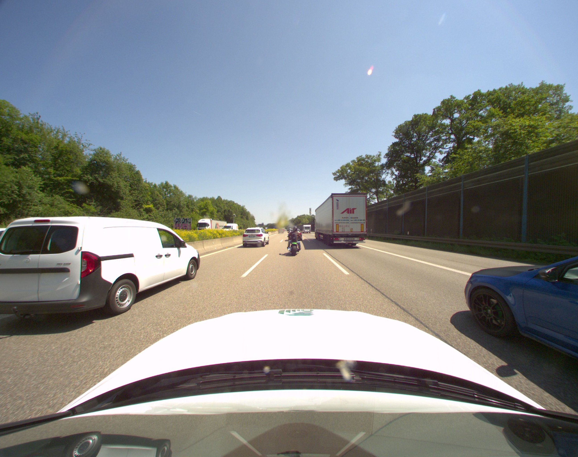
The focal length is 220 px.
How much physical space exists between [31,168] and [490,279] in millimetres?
51950

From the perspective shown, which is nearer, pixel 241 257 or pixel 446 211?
pixel 241 257

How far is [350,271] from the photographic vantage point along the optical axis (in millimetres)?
7422

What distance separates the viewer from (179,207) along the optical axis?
6956cm

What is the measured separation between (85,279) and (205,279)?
3.47 meters

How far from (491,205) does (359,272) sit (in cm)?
1116

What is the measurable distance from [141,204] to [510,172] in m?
70.2

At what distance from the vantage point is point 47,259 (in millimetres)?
2880

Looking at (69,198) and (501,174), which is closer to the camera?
(501,174)

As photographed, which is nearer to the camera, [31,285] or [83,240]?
[31,285]

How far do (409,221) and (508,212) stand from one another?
10.1 metres

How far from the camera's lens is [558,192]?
9.48 metres

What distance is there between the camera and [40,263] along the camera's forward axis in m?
2.79

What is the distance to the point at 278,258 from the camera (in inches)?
435

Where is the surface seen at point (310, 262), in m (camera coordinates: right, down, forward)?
(0.78, 1.54, 9.51)

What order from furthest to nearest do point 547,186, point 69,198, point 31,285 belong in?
1. point 69,198
2. point 547,186
3. point 31,285

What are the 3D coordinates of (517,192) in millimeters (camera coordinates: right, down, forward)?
(11643, -1770, 11224)

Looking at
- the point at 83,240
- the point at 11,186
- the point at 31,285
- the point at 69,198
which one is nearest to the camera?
the point at 31,285

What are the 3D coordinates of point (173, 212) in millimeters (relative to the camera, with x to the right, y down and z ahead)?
(-35680, -4399, 64564)

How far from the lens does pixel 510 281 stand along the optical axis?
279 cm

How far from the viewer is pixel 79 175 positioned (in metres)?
37.0

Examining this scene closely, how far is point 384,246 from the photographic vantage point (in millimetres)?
16969

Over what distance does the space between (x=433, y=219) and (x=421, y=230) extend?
1.97 metres
